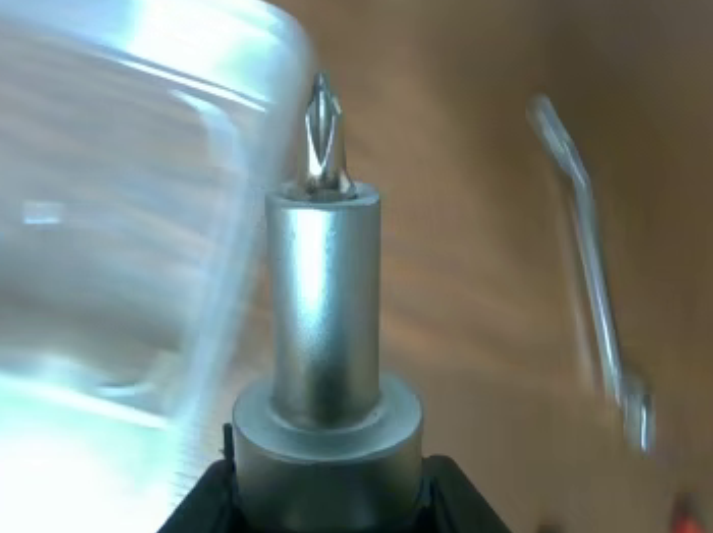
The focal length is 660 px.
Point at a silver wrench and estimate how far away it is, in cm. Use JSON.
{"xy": [622, 383], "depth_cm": 33.1}
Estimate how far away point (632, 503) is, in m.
0.33
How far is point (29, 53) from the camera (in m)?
0.31
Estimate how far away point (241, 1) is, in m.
0.32
